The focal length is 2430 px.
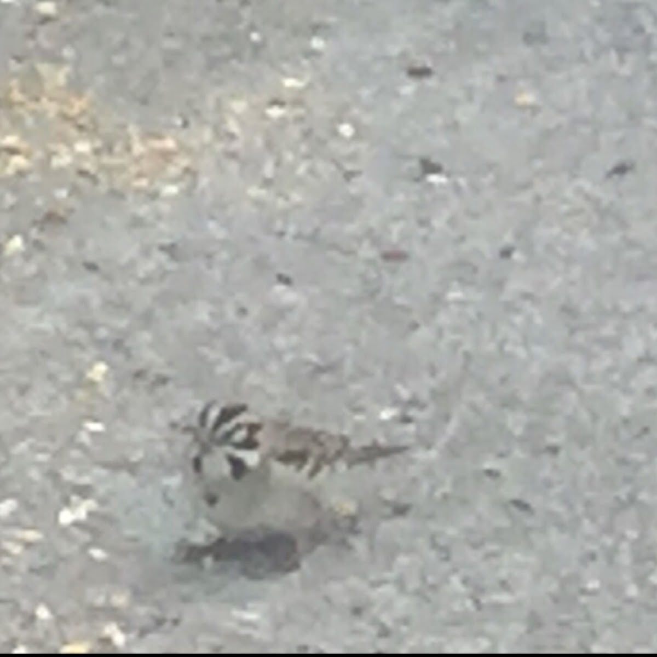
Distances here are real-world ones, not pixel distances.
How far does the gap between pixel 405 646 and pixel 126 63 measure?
211cm

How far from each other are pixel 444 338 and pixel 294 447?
0.79 m

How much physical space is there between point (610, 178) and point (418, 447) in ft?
3.62

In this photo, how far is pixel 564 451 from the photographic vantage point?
3.98 meters

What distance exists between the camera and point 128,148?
4949 mm

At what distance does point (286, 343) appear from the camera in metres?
4.31

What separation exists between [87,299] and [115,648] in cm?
107

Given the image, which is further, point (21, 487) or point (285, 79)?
point (285, 79)

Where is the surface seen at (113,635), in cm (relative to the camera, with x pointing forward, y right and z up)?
(354, -31, -45)

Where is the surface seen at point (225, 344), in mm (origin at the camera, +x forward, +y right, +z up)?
(4305, -182, -28)

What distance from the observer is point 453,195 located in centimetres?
481

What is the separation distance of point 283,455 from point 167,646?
33cm

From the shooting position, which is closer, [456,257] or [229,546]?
[229,546]

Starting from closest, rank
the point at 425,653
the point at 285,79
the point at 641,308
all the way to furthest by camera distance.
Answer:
the point at 425,653, the point at 641,308, the point at 285,79

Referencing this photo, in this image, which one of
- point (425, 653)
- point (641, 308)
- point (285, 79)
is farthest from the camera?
point (285, 79)

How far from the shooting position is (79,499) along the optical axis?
386 cm

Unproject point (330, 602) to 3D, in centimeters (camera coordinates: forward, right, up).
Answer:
(361, 0, -41)

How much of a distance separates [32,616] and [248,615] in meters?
0.32

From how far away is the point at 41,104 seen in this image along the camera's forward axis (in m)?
5.10

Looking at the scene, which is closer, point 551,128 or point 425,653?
point 425,653

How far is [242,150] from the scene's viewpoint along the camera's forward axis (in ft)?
16.3

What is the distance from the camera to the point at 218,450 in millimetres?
3580

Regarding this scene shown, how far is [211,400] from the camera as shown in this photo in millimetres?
4125
